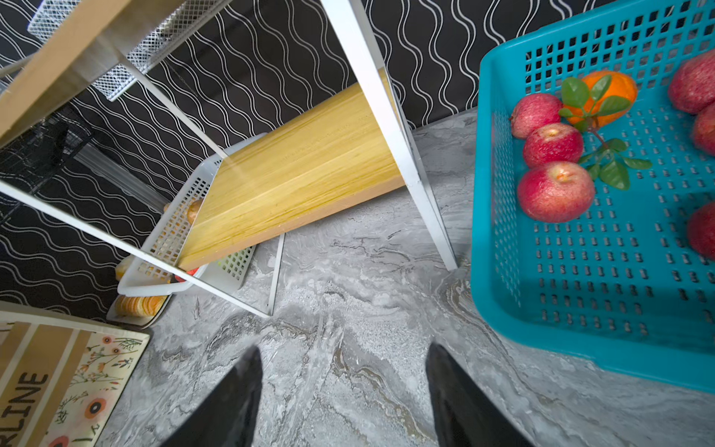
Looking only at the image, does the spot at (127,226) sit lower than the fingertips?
No.

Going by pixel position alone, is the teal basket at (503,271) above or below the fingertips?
Above.

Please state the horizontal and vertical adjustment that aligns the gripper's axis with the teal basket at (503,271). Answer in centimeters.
13.9 cm right and 4.8 cm down.

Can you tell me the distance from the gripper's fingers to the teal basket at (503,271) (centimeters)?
Approx. 18.3 cm.

